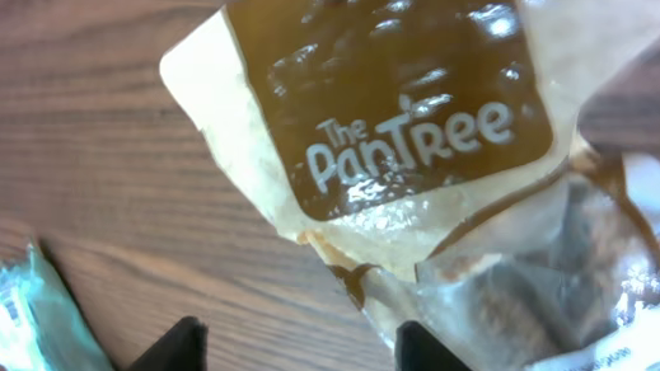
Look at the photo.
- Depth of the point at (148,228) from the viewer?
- 200 mm
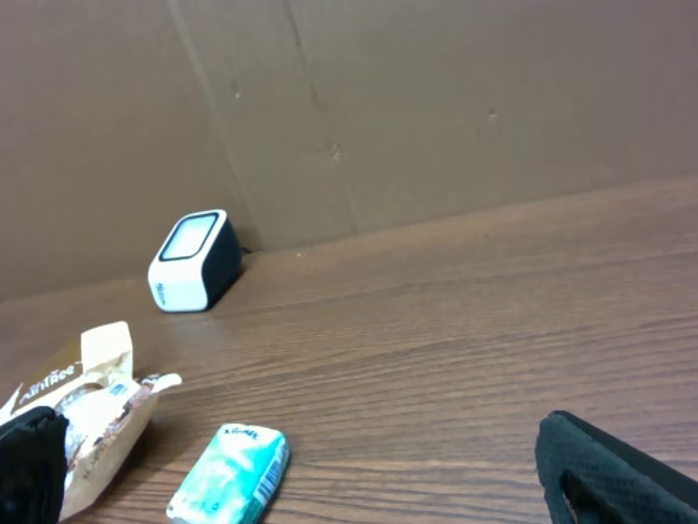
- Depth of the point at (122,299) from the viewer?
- 692 mm
